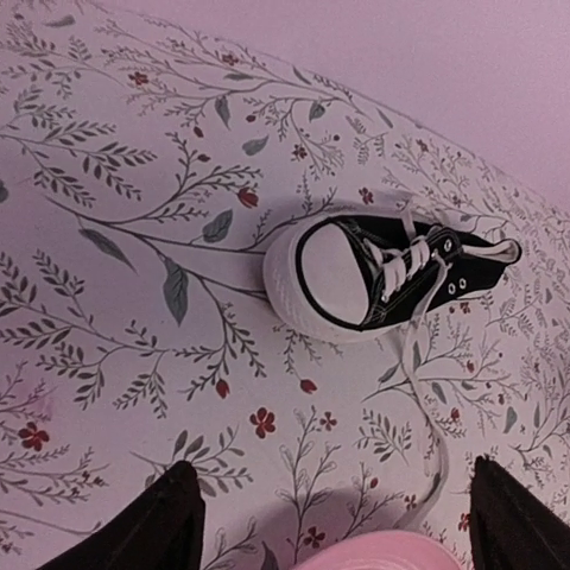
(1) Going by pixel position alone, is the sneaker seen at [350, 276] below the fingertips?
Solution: No
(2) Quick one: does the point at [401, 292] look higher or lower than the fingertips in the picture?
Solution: Higher
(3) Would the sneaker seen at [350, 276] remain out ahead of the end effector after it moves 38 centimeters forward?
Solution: No
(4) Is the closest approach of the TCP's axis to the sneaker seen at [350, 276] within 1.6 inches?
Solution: Yes
